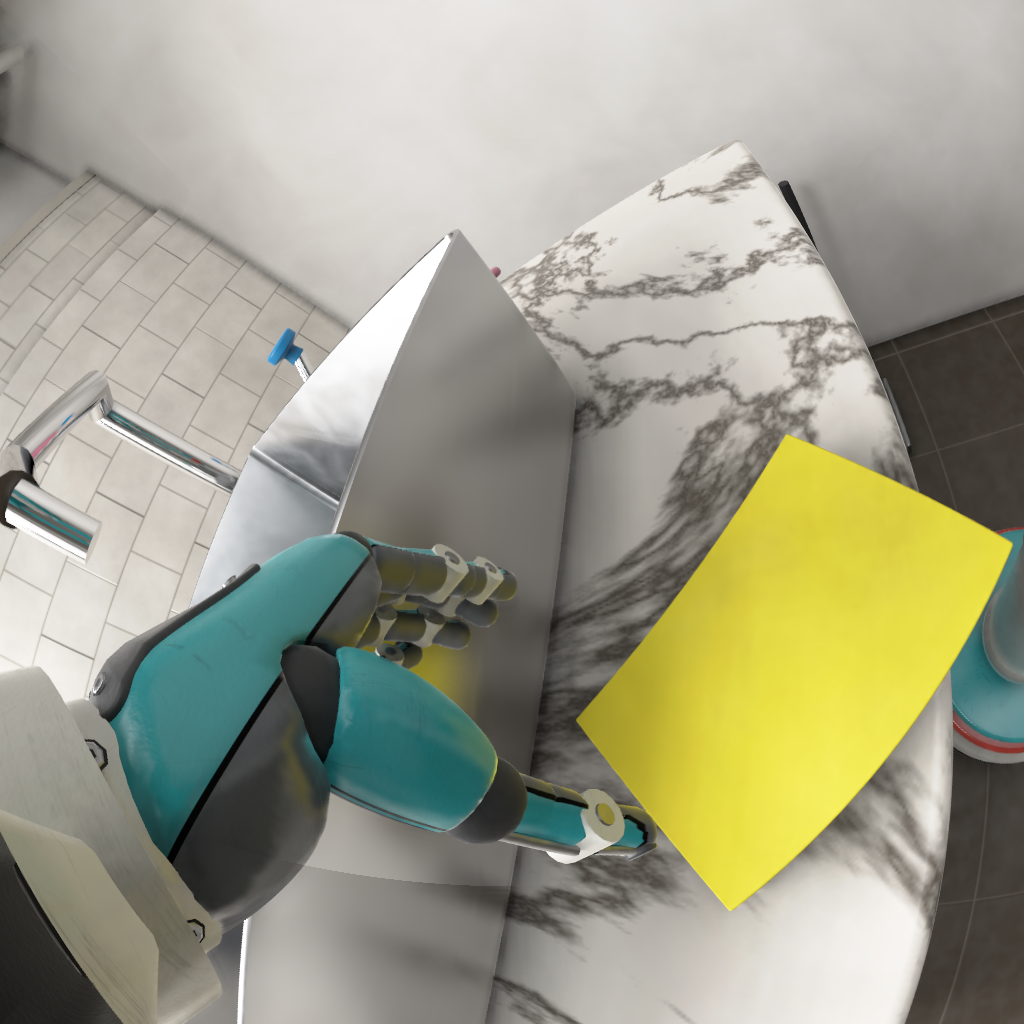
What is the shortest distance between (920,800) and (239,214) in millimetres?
1387

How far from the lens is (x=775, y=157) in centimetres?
62.1

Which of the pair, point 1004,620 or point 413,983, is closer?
point 413,983

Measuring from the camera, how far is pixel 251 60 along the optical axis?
528 mm

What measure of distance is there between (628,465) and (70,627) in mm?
971

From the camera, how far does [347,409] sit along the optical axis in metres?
0.381

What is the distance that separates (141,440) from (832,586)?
598 millimetres

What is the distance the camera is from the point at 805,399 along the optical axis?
18.2 cm

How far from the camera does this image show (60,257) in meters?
0.642

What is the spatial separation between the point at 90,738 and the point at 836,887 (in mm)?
185

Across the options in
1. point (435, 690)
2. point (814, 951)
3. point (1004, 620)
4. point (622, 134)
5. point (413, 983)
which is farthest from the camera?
point (622, 134)

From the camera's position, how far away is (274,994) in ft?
0.254

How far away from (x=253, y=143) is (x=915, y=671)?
124.0cm

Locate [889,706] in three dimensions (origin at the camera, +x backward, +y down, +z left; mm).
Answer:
(-91, 51, -100)

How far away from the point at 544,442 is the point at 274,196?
1.068 meters

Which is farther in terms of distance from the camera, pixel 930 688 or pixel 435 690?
pixel 930 688

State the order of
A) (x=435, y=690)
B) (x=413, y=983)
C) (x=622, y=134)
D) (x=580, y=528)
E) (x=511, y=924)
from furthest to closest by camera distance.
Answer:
(x=622, y=134) > (x=580, y=528) > (x=511, y=924) > (x=413, y=983) > (x=435, y=690)

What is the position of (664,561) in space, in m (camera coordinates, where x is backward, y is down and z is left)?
(-0.204, 0.022, -0.068)

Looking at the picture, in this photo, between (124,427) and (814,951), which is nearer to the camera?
(814,951)

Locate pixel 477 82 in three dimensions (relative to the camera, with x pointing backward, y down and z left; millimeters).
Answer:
(-606, -767, 62)

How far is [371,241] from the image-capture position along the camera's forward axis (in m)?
0.955

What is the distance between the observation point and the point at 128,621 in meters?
0.683

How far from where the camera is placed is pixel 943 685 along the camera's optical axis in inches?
3.95
